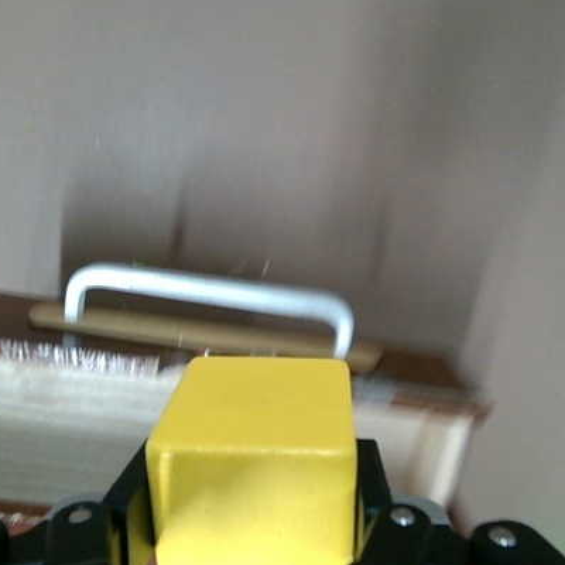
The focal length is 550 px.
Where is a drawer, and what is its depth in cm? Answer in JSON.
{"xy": [57, 411], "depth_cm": 36.4}
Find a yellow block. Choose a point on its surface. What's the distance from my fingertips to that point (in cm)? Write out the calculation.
Where the fingertips would meet: at (262, 469), depth ≈ 16.4 cm
Yellow block: at (254, 472), depth ≈ 12.3 cm
Ahead = object depth - fingertip depth = 12.3 - 16.4 = -4.1 cm
Right of the fingertips ≈ 0.1 cm
Down from the fingertips ≈ -1.4 cm
Straight-line distance = sqrt(ahead^2 + right^2 + down^2) = sqrt((-4.1)^2 + 0.1^2 + (-1.4)^2) = 4.3 cm
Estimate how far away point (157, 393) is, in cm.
36.3
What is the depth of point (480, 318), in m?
0.491
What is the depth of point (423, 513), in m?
0.117
